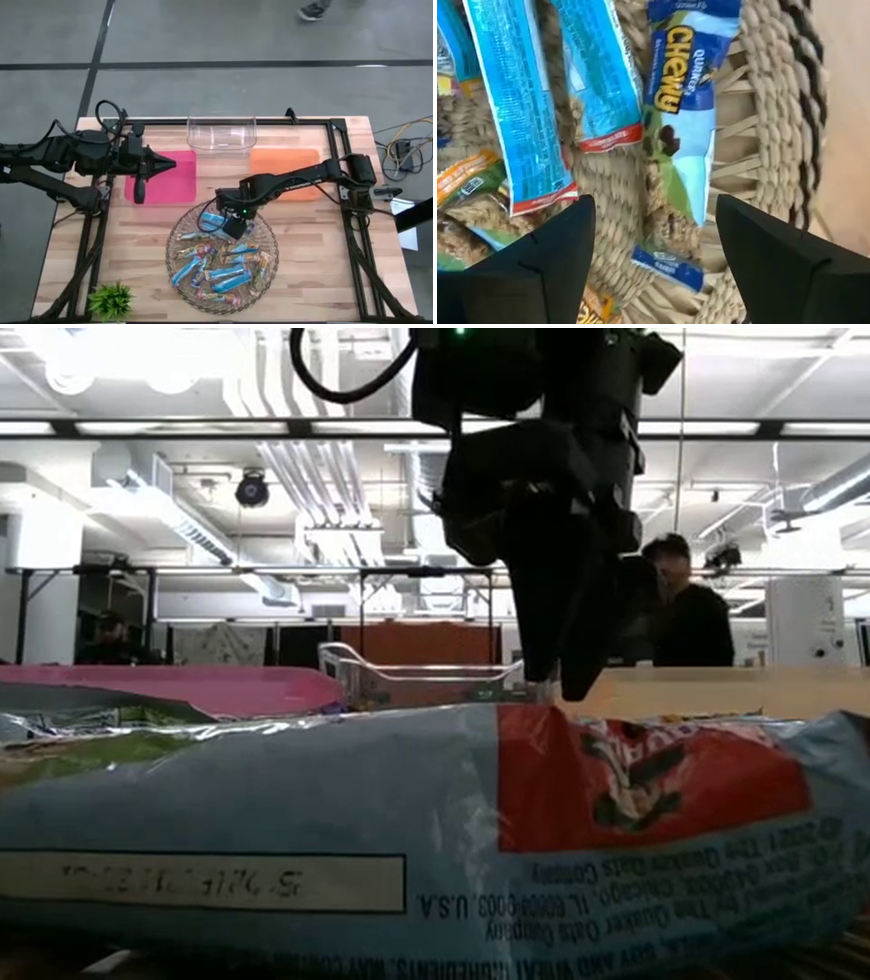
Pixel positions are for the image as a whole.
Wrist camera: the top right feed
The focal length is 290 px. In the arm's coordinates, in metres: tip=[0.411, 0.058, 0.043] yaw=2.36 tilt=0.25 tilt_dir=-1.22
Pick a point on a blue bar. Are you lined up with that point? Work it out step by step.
Blue bar: pixel (683, 108)
Going straight down, the gripper lands at: (669, 189)
Offset right in the picture ≈ 0.005 m
Offset up in the picture ≈ 0.036 m
Picture right, in the arm's axes = (cos(yaw), sin(yaw)) = (cos(2.36), sin(2.36)) = (-0.710, 0.704)
Picture up, in the arm's axes = (-sin(yaw), cos(yaw)) = (-0.704, -0.710)
Move = offset right · picture right + offset up · picture up = 0.005 · (-0.710, 0.704) + 0.036 · (-0.704, -0.710) = (-0.029, -0.022) m
New position = tip + move = (0.411, 0.058) + (-0.029, -0.022) = (0.382, 0.036) m
Distance to move = √((-0.029)² + (-0.022)²) = 0.036 m
Lined up (within 0.02 m)? 0.036 ≥ 0.02, so no
